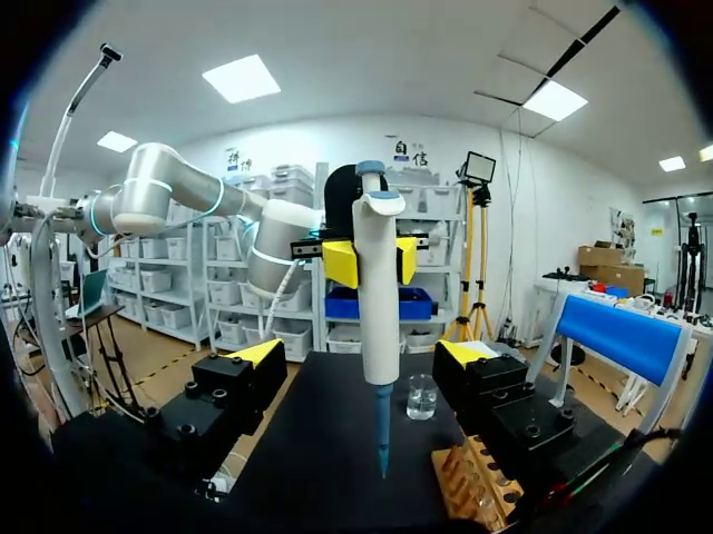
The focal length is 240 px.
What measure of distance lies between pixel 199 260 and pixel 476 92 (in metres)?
3.471

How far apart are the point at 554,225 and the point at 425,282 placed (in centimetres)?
193.6

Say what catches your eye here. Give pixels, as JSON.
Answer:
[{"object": "beaker", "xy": [422, 396]}, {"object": "pipette", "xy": [379, 289]}]

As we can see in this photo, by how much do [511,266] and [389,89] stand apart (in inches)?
89.97

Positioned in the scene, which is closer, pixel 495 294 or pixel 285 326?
pixel 285 326

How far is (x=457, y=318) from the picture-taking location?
1717 mm

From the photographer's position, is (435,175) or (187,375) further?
(435,175)

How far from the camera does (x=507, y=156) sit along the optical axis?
2231 millimetres

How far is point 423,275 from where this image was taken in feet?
7.676

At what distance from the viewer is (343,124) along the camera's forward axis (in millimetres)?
2320

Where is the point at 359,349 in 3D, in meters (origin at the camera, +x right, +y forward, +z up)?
(-0.016, 1.845, -0.748)

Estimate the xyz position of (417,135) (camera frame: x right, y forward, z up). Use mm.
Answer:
(617, 2285, 1371)

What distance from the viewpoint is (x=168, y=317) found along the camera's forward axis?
6.683 feet

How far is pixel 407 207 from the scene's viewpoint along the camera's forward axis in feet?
5.991

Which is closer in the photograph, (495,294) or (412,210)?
(412,210)

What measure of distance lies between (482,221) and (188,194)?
2072 millimetres

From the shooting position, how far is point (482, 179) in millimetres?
1582

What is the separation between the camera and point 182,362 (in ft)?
5.306
